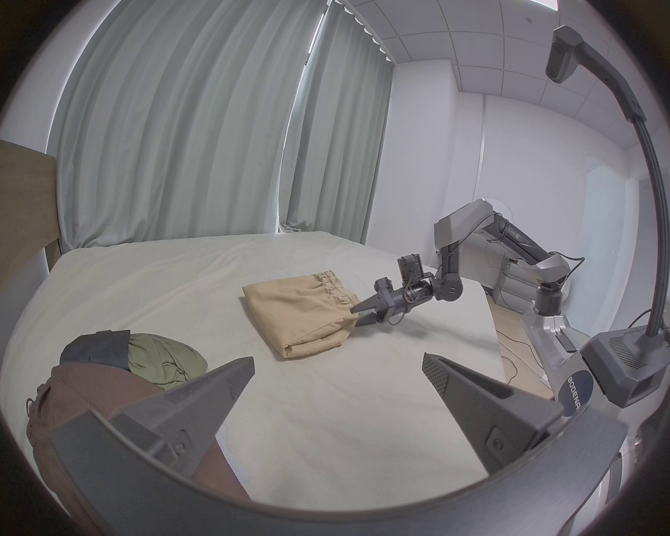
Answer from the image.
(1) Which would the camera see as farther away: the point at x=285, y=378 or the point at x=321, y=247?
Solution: the point at x=321, y=247
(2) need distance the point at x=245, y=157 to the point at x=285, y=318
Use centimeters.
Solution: 116.3 centimeters
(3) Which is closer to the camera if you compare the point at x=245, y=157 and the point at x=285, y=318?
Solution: the point at x=285, y=318
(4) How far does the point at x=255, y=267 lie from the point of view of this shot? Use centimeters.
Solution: 65.2 centimeters
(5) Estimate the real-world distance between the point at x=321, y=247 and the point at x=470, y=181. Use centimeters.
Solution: 242.7 centimeters
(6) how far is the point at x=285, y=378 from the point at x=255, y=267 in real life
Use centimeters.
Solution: 48.5 centimeters
